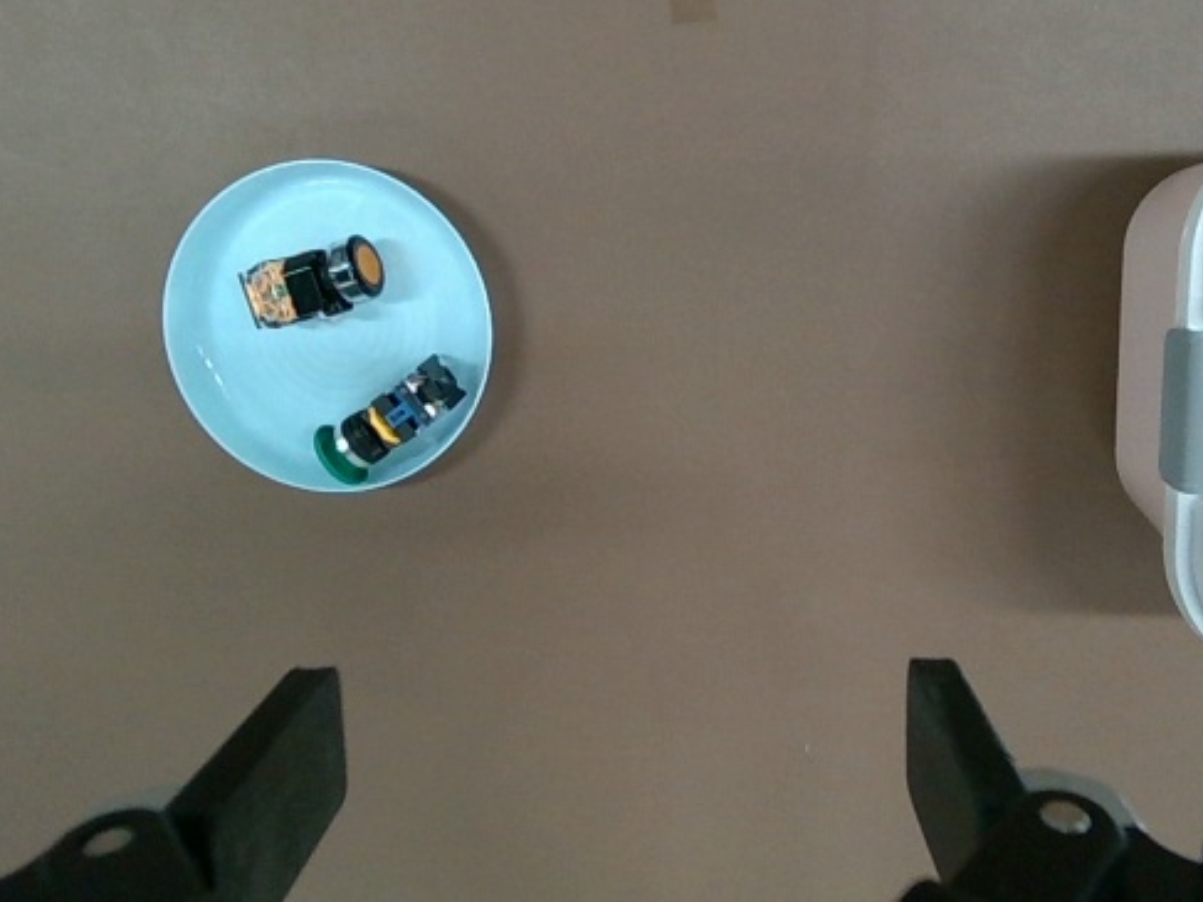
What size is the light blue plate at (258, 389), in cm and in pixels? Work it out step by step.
Real span ≈ 18.1 cm
Opposite edges: (327, 161), (327, 490)
Span in the image = 490 − 161 = 329 px
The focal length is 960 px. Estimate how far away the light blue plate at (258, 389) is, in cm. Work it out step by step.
Depth = focal length × real span ÷ span in the image = 960 × 18.1 ÷ 329 = 52.8 cm
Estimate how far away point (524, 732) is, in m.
0.564
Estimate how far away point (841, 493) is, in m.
0.534
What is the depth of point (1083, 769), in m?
0.549
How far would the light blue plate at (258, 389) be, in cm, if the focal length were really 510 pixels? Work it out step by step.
Depth = focal length × real span ÷ span in the image = 510 × 18.1 ÷ 329 = 28.1 cm
